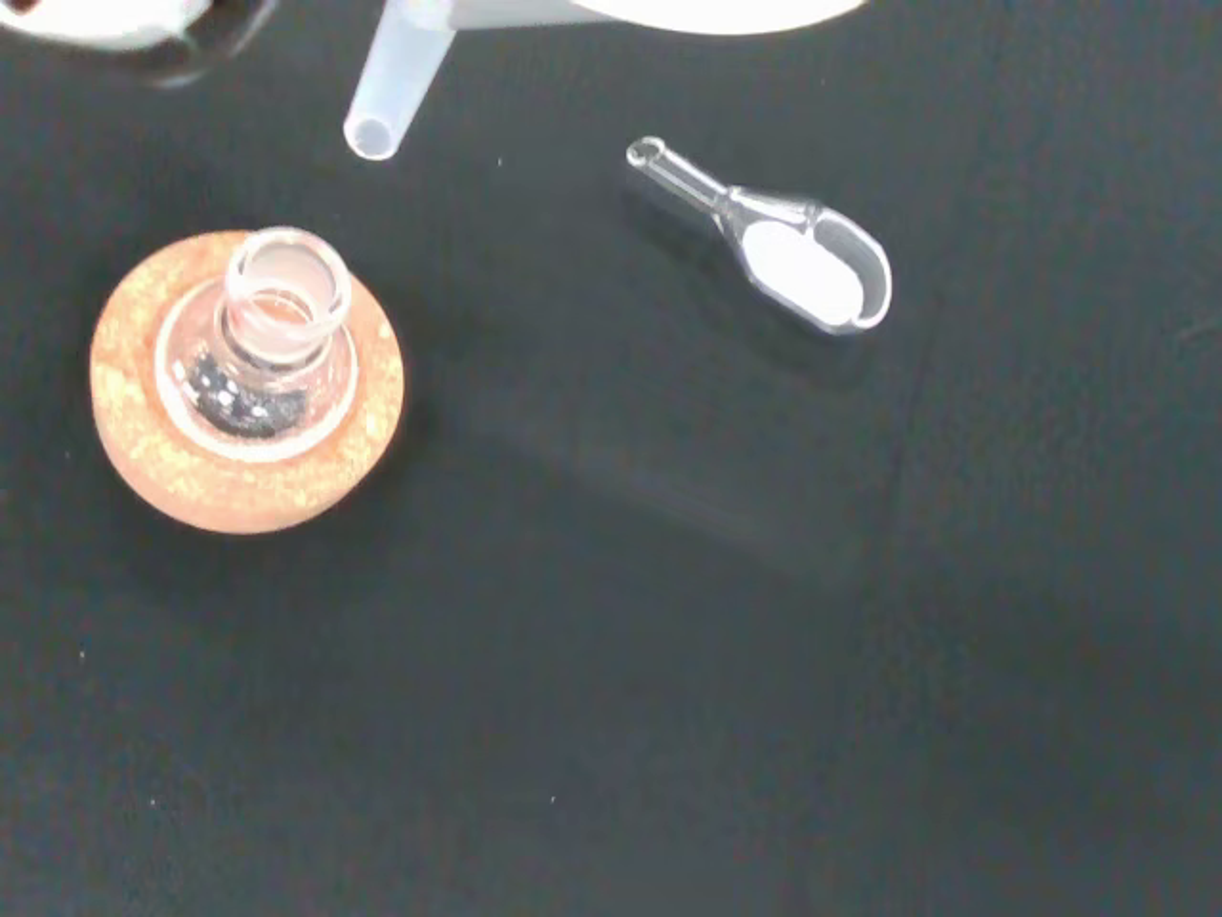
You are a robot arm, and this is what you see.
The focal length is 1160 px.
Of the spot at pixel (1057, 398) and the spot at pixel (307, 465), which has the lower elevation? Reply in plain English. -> The spot at pixel (1057, 398) is lower.
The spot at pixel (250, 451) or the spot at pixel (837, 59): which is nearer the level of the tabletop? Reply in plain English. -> It's the spot at pixel (837, 59).
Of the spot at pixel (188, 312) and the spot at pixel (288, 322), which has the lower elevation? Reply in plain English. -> It's the spot at pixel (188, 312).
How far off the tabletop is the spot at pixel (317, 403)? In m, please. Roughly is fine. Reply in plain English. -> Its height is 0.04 metres.
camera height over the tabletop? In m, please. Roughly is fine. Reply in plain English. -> It's 0.34 metres up.
